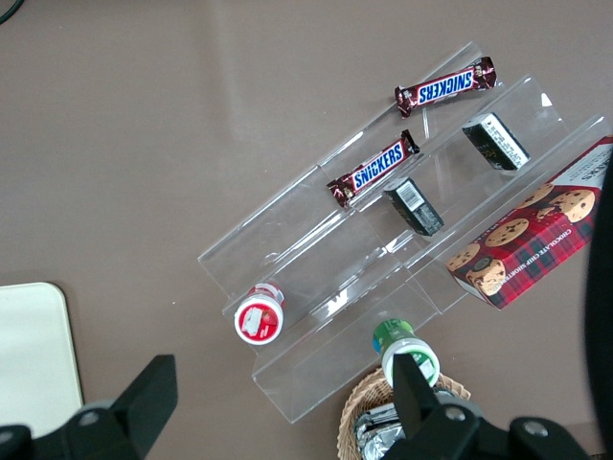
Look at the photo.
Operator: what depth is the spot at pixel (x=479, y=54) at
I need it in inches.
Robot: Approximately 22.2 inches
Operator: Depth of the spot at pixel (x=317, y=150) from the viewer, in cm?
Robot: Approximately 57.6 centimeters
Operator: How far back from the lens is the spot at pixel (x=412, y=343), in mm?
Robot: Approximately 364 millimeters
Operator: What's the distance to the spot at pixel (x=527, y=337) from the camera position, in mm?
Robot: Approximately 605 millimeters
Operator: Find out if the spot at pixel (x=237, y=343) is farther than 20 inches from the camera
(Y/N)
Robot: Y
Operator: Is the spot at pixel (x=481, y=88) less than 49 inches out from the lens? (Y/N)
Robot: Y
